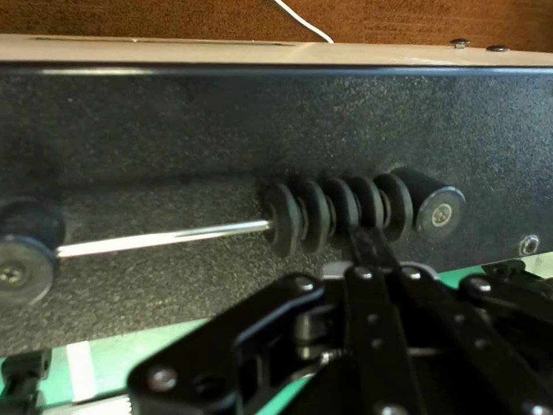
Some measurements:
For my depth test, please say which of pixel column 99, row 63 and pixel column 284, row 62 is the farther object.
Answer: Pixel column 284, row 62
For my depth test, please say which of the bench @ column 155, row 132 and pixel column 193, row 363 is the farther object.
Answer: The bench @ column 155, row 132
For my depth test, please say which of pixel column 86, row 100 and pixel column 336, row 203 is the farther object.
Answer: Pixel column 336, row 203
